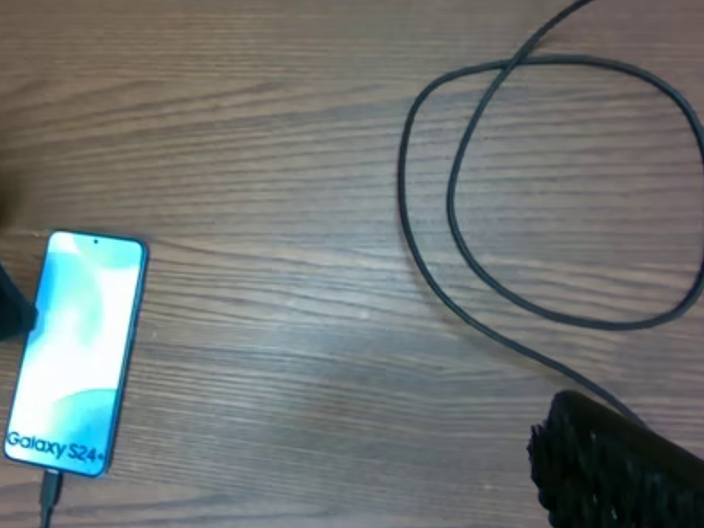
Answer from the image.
At full length, the phone located at 88,299 measures close to 6.2 inches.
